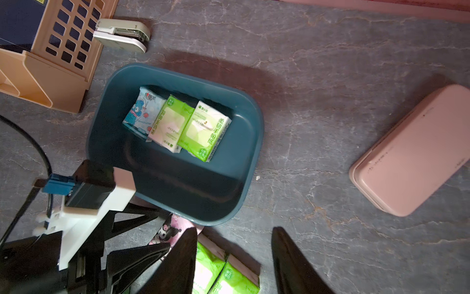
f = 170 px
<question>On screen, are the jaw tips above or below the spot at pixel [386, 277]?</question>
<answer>Above</answer>
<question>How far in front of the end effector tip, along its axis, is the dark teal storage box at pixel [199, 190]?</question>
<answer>0.146 m</answer>
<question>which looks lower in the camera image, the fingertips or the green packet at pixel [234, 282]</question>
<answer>The green packet at pixel [234, 282]</answer>
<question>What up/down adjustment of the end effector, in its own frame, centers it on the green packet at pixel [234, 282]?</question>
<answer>Down: 0.168 m</answer>
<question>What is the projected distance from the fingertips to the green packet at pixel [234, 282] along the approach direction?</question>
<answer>0.059 m</answer>
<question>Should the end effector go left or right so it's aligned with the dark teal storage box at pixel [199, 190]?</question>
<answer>Left</answer>
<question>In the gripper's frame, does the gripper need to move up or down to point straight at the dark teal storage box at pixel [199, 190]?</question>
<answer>Down</answer>
